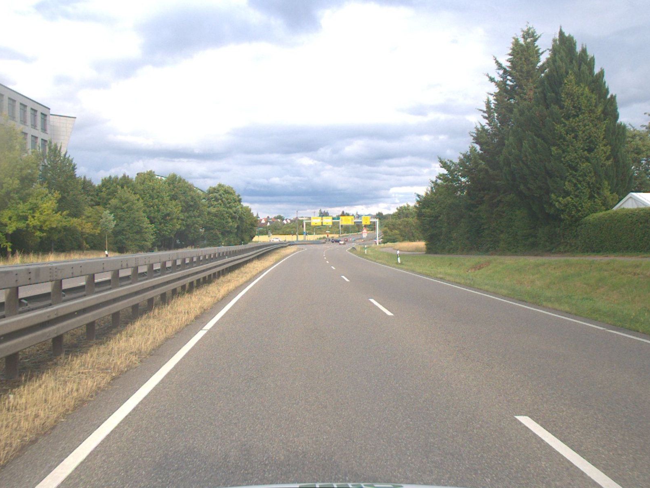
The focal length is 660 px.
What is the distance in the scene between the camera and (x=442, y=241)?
63832 mm

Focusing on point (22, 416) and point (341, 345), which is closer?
point (22, 416)

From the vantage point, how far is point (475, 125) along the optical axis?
49.2 metres

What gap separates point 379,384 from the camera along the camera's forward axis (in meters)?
7.01

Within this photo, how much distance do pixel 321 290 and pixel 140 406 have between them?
1415 cm

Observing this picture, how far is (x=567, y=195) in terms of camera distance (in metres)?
36.8

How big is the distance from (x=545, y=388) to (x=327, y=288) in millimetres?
14769

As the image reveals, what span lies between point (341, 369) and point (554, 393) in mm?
2479

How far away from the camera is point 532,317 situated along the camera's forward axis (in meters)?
13.5

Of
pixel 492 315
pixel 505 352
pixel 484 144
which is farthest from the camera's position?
pixel 484 144

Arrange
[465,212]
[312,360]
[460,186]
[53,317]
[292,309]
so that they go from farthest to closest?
[460,186], [465,212], [292,309], [312,360], [53,317]

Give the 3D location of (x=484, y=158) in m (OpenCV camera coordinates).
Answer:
(12.39, -6.31, 51.09)

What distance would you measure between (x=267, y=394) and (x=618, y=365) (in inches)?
178

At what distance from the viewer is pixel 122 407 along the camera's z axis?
5923 mm

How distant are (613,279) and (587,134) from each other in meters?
17.1

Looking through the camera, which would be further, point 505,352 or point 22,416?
point 505,352

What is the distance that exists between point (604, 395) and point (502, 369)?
150cm

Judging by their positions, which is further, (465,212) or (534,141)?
(465,212)

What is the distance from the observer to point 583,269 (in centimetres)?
2489

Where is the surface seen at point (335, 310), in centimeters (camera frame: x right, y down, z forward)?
(23, 140, 1451)

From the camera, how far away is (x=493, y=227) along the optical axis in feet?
163

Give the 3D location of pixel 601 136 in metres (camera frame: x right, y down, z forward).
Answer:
(15.17, -5.64, 36.19)

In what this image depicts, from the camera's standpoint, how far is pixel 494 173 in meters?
47.4
